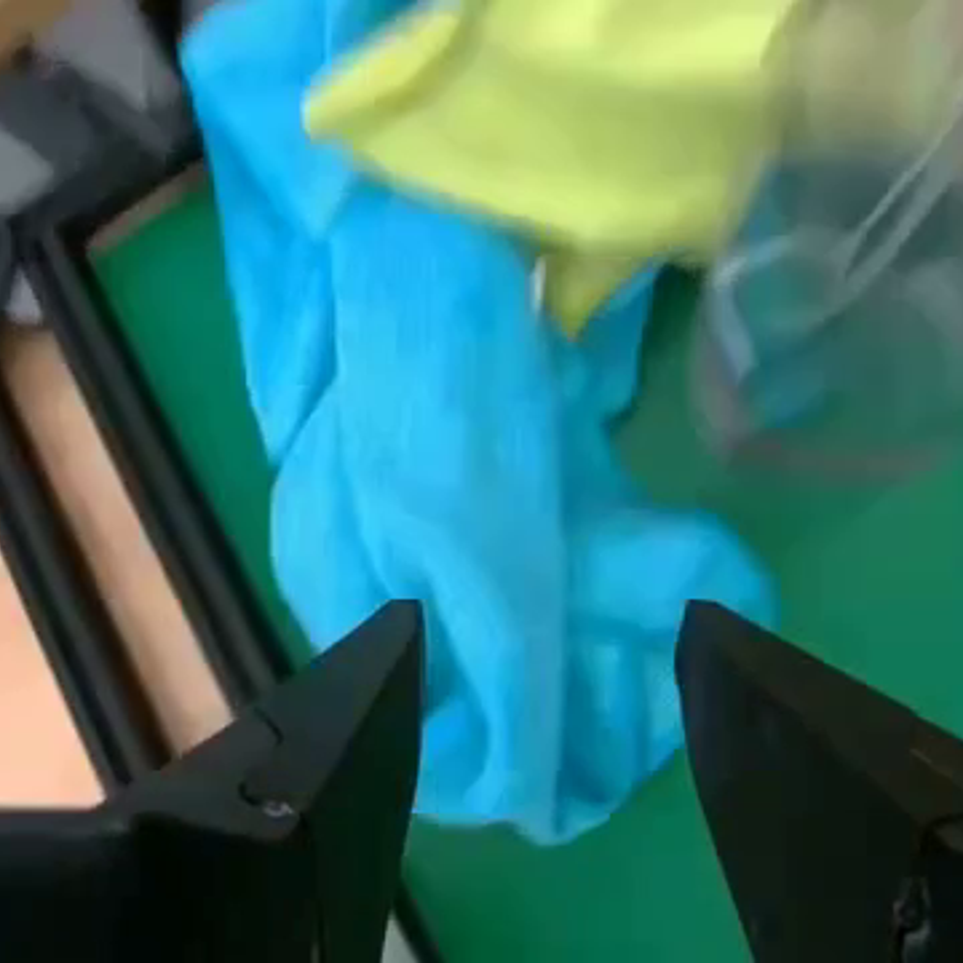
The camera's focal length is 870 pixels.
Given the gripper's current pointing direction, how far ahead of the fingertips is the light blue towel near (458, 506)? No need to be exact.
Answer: Around 14 cm.
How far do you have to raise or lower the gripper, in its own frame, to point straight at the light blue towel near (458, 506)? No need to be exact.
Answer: Down: 3 cm.
